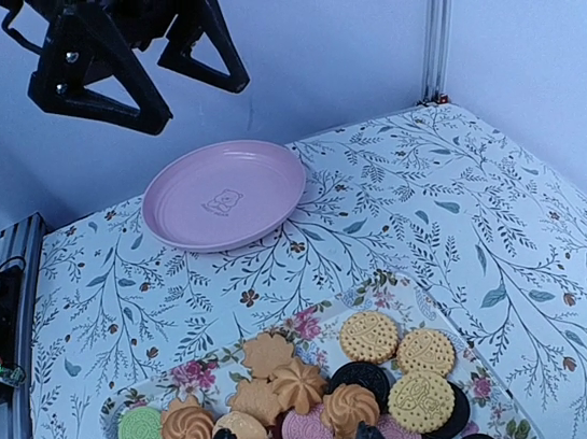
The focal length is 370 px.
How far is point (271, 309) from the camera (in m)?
0.33
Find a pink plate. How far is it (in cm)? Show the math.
Location: (228, 193)
Opposite edges: (146, 222), (304, 169)
Apparent size = √((304 - 146)² + (222 - 169)²) = 167 px
Actual size ≈ 19.5 cm
Distance from the camera = focal length × actual size / apparent size = 370 × 19.5 / 167 = 43.2 cm
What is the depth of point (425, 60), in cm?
57.9
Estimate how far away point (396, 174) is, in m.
0.44
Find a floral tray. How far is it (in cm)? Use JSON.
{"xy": [209, 377], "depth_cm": 28.8}
